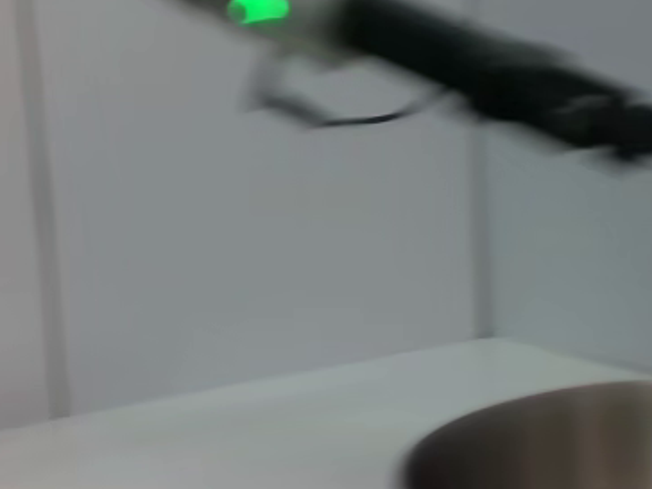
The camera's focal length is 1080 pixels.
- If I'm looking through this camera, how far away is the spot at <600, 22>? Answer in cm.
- 80.5 centimetres
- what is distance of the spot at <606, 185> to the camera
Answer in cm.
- 82.6 centimetres
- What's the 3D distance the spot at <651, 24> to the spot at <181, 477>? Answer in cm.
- 45.2 centimetres
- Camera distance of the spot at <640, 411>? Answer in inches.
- 18.2 inches
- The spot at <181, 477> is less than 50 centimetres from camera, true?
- no
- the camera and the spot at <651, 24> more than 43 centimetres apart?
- yes
